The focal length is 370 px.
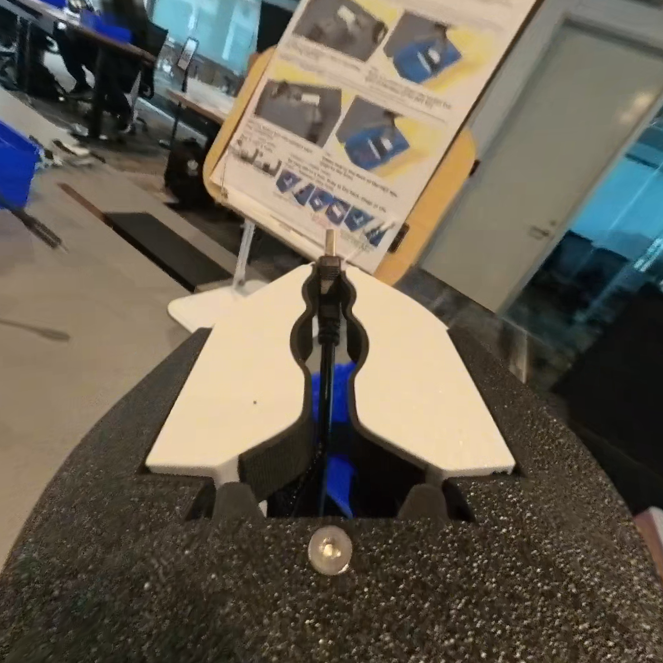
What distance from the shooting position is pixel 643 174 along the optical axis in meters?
3.093

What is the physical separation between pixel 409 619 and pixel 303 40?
599mm

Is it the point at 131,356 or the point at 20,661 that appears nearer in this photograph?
the point at 20,661

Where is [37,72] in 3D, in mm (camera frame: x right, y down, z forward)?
(-2746, -2435, 3181)

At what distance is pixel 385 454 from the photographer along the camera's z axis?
69 mm

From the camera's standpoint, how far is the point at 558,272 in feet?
12.614

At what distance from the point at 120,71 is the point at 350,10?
3557 millimetres

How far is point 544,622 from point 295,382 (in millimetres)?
53

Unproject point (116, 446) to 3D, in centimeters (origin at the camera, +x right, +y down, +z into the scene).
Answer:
(-3.9, 2.0, 6.8)

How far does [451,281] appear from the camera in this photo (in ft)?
12.459

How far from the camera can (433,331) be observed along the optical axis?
9.4 cm

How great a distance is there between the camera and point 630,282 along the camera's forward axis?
139.97 inches

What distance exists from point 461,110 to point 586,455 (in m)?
0.457

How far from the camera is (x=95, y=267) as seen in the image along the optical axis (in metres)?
0.517

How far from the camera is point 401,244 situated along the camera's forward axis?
44.2 cm

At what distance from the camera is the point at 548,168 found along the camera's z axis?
3.111 meters

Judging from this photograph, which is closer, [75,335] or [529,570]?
[529,570]

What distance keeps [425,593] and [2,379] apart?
427 millimetres

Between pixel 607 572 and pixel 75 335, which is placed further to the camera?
pixel 75 335

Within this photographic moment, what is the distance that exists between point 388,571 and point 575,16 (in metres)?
4.109

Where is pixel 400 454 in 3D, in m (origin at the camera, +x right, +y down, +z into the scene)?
(0.012, 0.021, 0.067)
